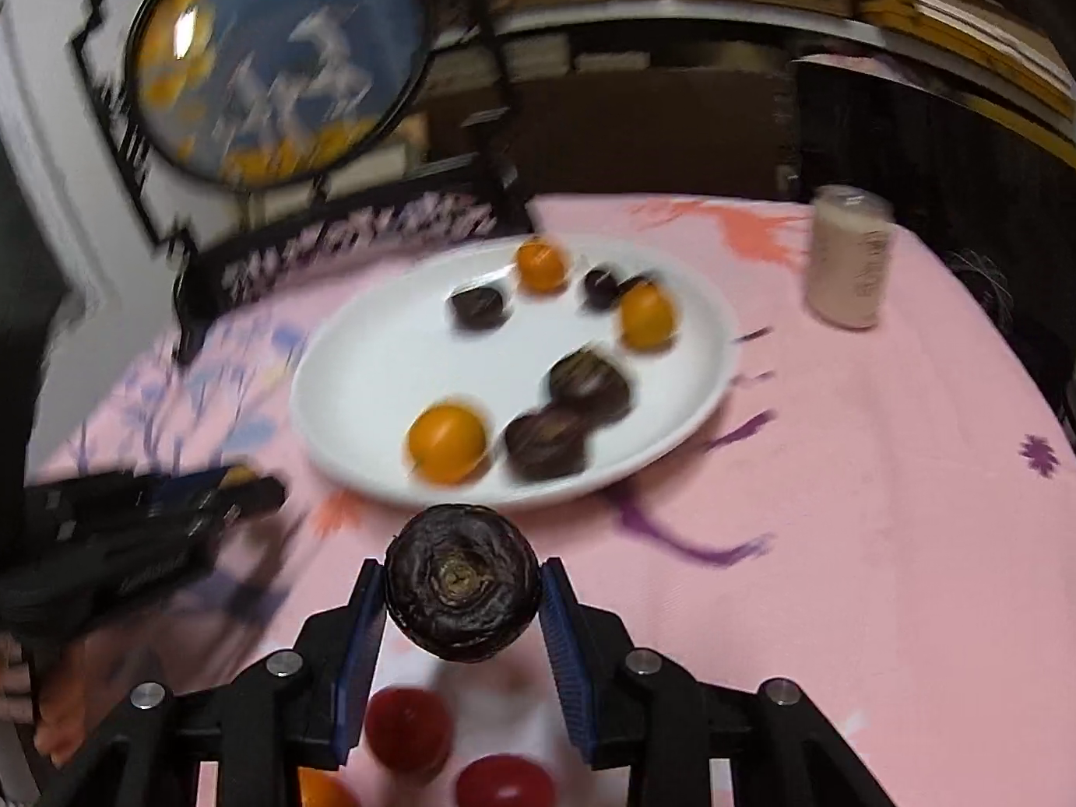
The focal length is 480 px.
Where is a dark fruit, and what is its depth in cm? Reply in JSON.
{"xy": [462, 570], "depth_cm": 11.7}
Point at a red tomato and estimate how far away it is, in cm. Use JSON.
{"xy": [504, 794], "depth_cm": 11.0}
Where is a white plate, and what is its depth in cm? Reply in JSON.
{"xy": [388, 356], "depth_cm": 31.6}
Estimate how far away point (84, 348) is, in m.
0.961
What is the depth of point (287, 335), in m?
0.396
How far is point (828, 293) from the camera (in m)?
0.239
